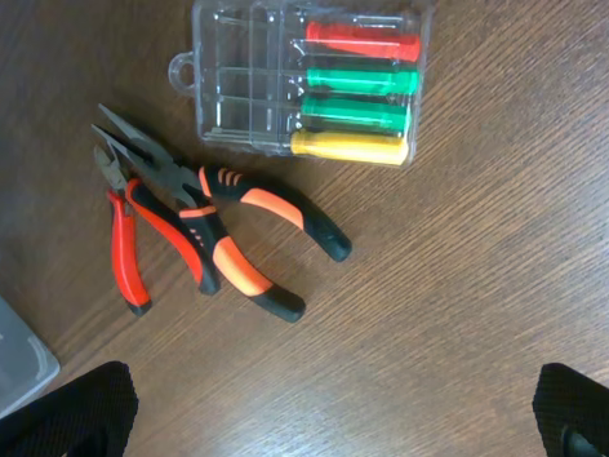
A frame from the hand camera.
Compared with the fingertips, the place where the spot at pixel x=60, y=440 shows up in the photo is lower.
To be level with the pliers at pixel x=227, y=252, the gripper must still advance 0.138 meters.
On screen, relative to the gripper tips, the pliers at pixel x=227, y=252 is higher.
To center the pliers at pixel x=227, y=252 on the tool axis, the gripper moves 0.060 meters to the left and 0.038 meters down.
